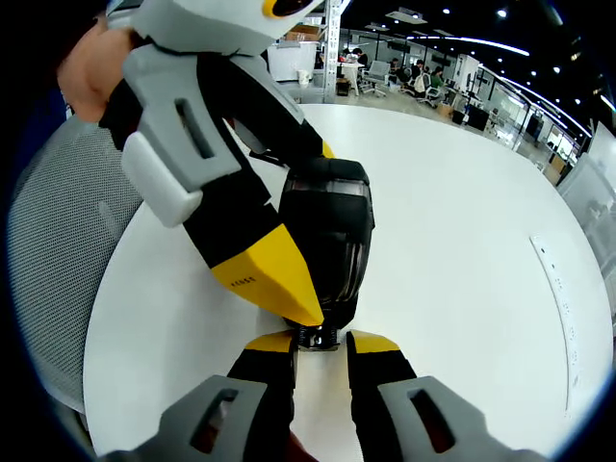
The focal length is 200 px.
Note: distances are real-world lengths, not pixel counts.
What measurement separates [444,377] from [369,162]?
10.12 inches

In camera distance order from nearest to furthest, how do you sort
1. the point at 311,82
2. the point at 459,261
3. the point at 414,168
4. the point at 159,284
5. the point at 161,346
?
the point at 161,346, the point at 159,284, the point at 459,261, the point at 414,168, the point at 311,82

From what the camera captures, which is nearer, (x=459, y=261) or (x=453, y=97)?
(x=459, y=261)

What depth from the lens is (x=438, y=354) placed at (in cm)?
10.9

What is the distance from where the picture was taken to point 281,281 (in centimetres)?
6.6

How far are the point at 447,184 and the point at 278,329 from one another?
10.71 inches

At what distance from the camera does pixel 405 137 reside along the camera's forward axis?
0.330 metres

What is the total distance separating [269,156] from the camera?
263 millimetres

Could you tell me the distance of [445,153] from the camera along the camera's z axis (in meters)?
0.303

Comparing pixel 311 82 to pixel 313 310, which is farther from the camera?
pixel 311 82

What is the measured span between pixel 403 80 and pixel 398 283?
19.408 feet

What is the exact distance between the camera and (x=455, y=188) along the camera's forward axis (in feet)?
0.767

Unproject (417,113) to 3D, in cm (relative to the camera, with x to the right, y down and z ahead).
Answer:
(189.1, -231.2, 300.0)

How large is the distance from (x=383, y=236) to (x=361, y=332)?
9.9 cm

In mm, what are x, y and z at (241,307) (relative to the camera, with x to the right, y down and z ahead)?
(-54, 51, 134)

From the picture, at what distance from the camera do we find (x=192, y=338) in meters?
0.115

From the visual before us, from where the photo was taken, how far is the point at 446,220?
0.631 feet

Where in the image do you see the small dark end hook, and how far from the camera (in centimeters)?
(317, 334), 10.5 centimeters
